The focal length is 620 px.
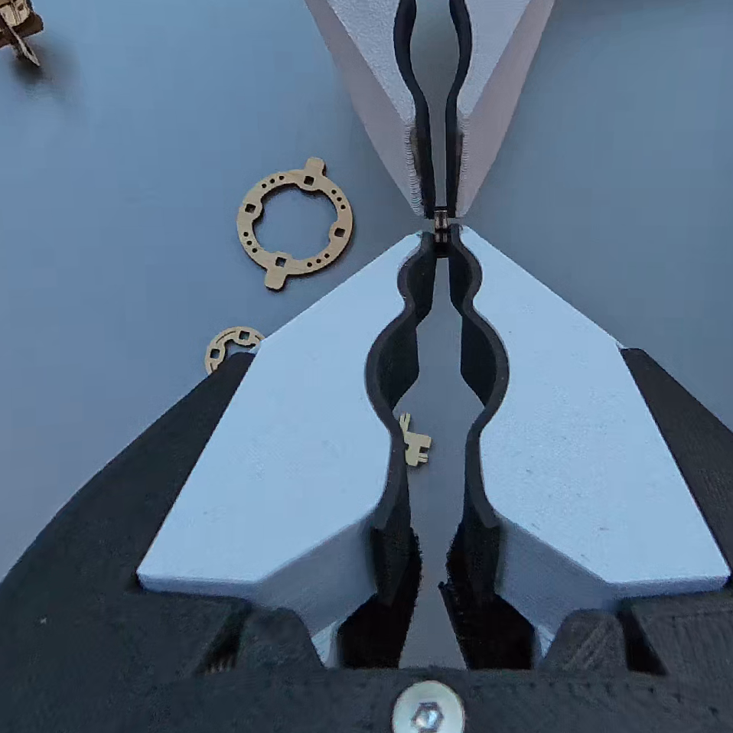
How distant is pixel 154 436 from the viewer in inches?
3.48

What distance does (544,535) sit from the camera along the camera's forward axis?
6.9cm

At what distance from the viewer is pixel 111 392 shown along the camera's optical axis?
0.22m

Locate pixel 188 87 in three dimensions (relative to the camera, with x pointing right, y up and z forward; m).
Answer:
(-0.067, 0.109, 0.236)

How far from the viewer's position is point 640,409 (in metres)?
0.08

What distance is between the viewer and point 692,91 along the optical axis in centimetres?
23.0

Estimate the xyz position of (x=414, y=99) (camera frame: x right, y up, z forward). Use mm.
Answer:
(11, 58, 127)

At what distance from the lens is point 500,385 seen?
0.09 meters

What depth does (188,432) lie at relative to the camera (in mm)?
88

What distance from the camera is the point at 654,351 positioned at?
0.21 metres

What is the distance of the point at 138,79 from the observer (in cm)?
23.7

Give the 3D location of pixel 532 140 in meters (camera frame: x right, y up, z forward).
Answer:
(0.066, 0.091, 0.228)
